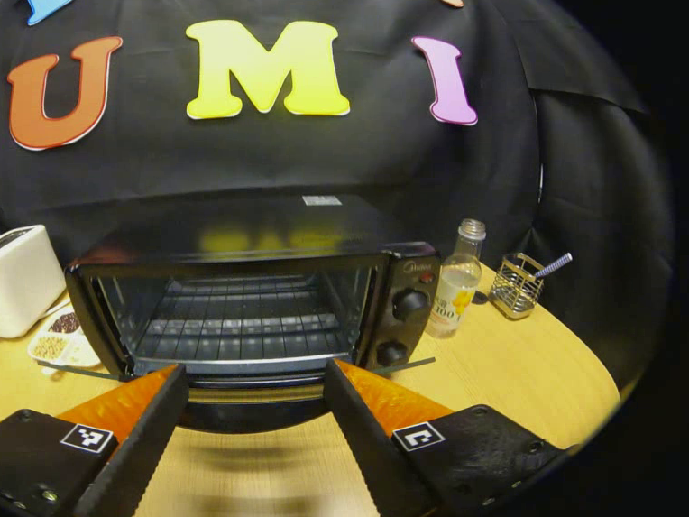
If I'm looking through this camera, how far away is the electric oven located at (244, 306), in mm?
Approx. 348 millimeters
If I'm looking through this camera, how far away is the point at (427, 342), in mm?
Approx. 373 millimeters
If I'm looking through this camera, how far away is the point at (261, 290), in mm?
Approx. 383 millimeters
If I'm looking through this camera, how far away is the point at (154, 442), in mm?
Approx. 71 millimeters
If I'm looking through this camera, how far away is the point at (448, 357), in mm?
Approx. 347 millimeters
